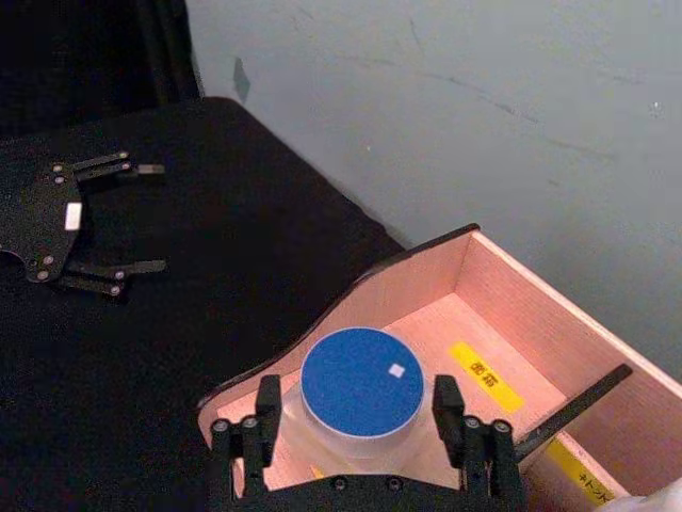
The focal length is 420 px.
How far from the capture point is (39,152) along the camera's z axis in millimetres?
599

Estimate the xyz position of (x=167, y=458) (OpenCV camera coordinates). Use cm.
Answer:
(-11.9, 14.0, 29.0)

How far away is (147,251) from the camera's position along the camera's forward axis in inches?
17.63

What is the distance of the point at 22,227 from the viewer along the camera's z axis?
25.9 cm

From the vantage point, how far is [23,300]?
1.295 feet

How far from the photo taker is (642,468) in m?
0.21

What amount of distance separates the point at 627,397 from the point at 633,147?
0.14 metres

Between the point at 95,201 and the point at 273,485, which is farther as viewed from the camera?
the point at 95,201

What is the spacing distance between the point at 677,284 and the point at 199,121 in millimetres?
646

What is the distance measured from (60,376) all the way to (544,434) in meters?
0.35

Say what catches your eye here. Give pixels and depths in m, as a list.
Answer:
- blue-lidded jar (362, 382): 0.176 m

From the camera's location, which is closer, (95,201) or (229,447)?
(229,447)

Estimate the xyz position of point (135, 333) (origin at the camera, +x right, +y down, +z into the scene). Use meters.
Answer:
(-0.178, 0.068, 0.368)

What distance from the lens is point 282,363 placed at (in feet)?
0.77

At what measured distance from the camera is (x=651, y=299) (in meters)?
0.26

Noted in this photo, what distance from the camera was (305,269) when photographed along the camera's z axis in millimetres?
429

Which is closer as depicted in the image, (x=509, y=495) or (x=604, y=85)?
(x=509, y=495)

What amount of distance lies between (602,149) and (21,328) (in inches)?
18.72
